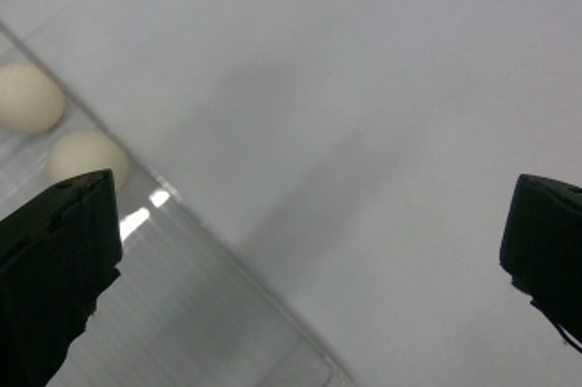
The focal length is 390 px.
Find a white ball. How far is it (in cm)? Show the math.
Position in the image: (22, 95)
Opposite edges: (3, 124), (42, 72)
Apparent size = √((42 − 3)² + (124 − 72)²) = 65 px
Actual size ≈ 3.5 cm
Depth = focal length × actual size / apparent size = 390 × 3.5 / 65 = 21.0 cm
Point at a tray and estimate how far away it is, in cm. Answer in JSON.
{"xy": [190, 326], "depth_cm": 21.0}
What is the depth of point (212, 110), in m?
0.242
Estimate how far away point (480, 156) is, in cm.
23.2
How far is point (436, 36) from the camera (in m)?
0.252
